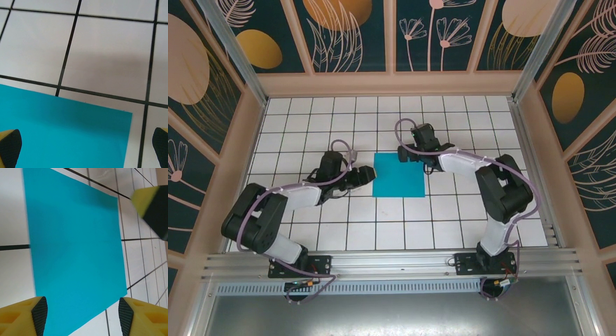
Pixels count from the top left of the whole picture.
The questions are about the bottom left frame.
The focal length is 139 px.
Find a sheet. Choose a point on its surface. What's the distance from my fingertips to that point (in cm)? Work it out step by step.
Where the fingertips would meet: pixel (82, 303), depth ≈ 9.4 cm
Sheet: pixel (74, 252), depth ≈ 17.9 cm
Ahead = object depth - fingertip depth = 17.9 - 9.4 = 8.5 cm
Right of the fingertips ≈ -0.9 cm
Down from the fingertips ≈ -3.5 cm
Straight-line distance = sqrt(ahead^2 + right^2 + down^2) = sqrt(8.5^2 + (-0.9)^2 + (-3.5)^2) = 9.2 cm
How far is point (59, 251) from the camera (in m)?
0.161
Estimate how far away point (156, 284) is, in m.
0.438
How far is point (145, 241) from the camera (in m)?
0.392
